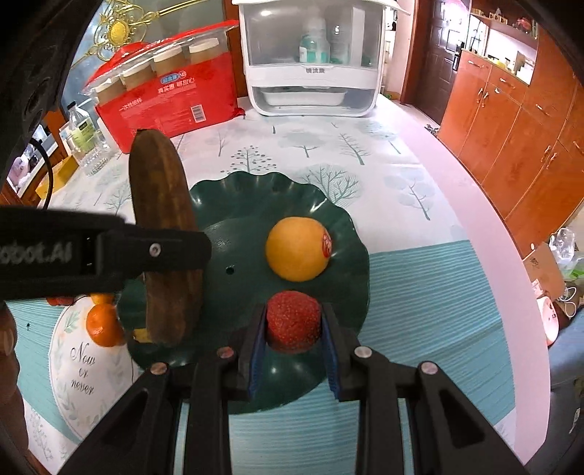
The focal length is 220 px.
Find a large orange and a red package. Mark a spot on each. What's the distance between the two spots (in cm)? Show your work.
Large orange: at (299, 244), depth ≈ 16.6 cm
Red package: at (185, 91), depth ≈ 29.4 cm
Difference in the image plane ≈ 34.9 cm
Depth difference = 29.4 − 16.6 = 12.8 cm
Straight-line distance = √(difference in the image plane² + depth difference²) = √(34.9² + 12.8²) = 37.2 cm
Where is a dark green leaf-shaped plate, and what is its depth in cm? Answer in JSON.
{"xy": [238, 208], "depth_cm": 23.9}
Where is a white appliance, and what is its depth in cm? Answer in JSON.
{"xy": [337, 79], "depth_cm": 29.8}
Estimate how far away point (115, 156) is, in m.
0.38
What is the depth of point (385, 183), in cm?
27.1
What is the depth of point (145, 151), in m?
0.08
